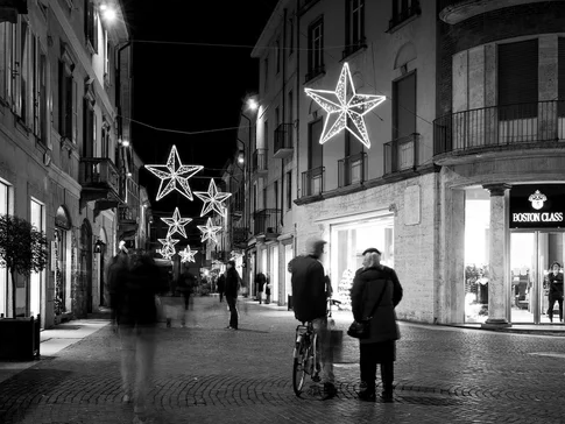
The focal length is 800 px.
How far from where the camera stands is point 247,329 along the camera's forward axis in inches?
859

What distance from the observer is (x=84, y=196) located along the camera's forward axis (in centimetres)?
2687

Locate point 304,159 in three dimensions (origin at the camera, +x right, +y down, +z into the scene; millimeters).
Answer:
(958, -2292, 34510)

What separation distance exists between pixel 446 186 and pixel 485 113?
2.54 m

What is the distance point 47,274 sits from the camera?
67.1 ft

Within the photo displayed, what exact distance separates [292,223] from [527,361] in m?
23.8

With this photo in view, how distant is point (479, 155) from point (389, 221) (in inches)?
256

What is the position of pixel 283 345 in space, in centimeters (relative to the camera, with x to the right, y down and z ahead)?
(2, 280, 1682)

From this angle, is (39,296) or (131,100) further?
(131,100)

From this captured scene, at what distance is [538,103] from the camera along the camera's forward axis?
21247mm

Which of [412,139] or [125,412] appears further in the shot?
[412,139]

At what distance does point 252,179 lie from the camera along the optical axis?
51.2 metres

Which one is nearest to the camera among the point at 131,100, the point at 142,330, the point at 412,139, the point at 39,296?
the point at 142,330

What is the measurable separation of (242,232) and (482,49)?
108 ft

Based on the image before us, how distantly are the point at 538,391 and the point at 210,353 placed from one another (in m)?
6.57

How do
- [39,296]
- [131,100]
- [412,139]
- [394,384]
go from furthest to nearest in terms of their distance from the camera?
[131,100] → [412,139] → [39,296] → [394,384]

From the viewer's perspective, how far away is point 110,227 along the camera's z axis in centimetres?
3725

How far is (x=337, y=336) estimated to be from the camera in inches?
399

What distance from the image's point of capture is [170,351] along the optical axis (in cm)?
1566

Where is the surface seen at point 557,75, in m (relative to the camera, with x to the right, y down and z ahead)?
(7.30, -3.63, 21.13)

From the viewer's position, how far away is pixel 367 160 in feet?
92.1

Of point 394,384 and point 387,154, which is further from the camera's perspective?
point 387,154

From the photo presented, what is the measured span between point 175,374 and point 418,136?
14659 millimetres
